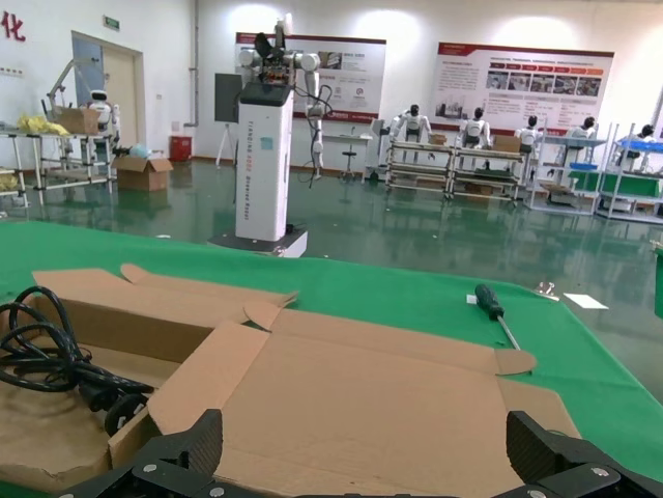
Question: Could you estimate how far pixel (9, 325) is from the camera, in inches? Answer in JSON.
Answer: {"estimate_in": 16.4}

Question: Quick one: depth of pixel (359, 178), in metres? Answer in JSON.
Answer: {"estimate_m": 6.850}

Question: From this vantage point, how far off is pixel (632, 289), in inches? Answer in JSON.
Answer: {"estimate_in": 124.0}

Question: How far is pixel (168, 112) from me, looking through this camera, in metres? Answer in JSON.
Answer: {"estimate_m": 6.734}

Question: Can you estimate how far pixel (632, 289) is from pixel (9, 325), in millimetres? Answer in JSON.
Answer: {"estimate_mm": 3834}

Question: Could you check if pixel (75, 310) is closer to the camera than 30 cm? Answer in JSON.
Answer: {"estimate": false}

